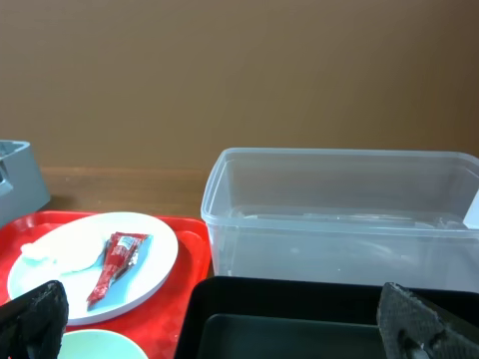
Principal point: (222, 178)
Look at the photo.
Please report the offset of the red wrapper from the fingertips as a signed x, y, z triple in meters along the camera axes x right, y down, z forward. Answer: (-0.121, 0.045, 0.305)
